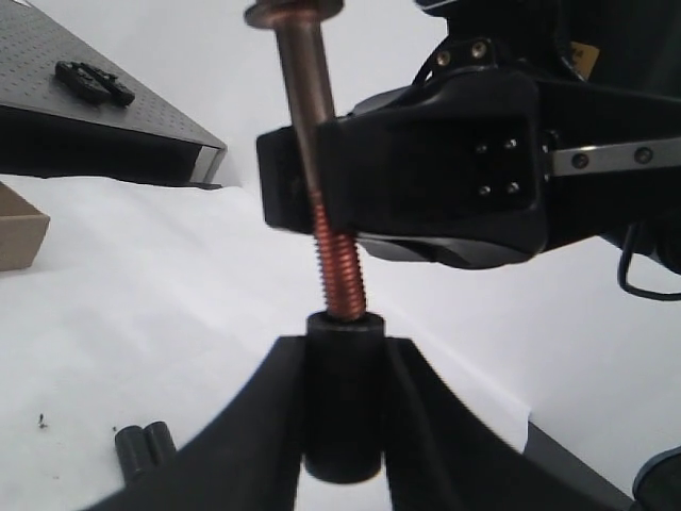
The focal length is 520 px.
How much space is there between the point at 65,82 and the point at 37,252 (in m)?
0.388

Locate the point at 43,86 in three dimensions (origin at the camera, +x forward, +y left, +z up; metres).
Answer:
(0.680, 0.382, 0.187)

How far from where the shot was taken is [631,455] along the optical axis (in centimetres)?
68.2

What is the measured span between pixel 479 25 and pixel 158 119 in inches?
29.80

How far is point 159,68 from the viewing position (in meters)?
0.959

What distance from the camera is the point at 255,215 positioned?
85.1 centimetres

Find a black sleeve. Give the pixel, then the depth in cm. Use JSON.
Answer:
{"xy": [343, 399], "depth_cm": 10.4}

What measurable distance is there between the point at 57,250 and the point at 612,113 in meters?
0.490

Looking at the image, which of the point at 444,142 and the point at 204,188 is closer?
the point at 444,142

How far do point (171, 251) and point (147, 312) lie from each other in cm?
13.5

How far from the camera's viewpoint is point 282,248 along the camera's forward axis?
2.559 ft

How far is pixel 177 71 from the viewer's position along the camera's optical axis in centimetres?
94.7

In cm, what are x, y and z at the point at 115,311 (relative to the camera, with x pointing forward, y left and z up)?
(45.3, 19.3, -6.7)

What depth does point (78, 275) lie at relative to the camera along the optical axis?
472mm

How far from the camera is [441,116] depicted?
0.123 meters

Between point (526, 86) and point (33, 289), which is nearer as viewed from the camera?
point (526, 86)

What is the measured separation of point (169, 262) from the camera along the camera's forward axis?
22.64 inches

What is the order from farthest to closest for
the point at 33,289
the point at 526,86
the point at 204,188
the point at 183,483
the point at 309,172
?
the point at 204,188 → the point at 33,289 → the point at 526,86 → the point at 309,172 → the point at 183,483
